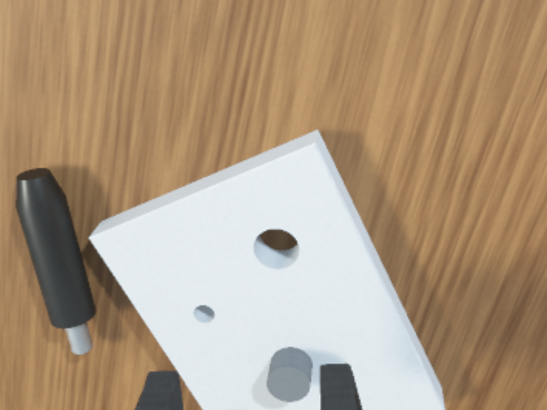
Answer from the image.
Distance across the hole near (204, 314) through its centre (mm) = 5
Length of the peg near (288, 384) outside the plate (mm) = 8
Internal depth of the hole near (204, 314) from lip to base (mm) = 4
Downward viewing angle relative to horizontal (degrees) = 64
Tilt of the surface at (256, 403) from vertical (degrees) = 90
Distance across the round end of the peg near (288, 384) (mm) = 11
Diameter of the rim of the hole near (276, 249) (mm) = 11
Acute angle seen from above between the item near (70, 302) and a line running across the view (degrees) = 84
